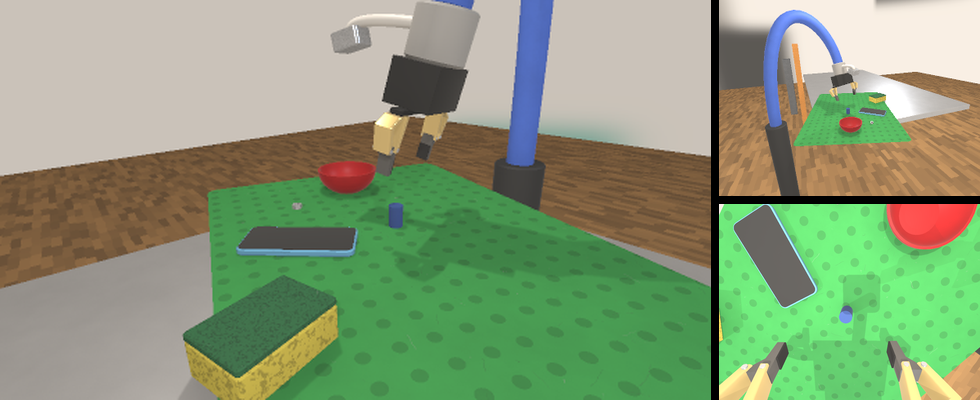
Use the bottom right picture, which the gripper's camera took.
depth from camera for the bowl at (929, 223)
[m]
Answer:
0.19 m
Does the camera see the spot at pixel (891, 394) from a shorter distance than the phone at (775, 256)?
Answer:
no
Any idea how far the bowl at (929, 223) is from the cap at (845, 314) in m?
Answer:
0.17 m
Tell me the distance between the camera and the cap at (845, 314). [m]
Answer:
0.20 m
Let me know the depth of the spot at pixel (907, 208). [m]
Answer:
0.19 m
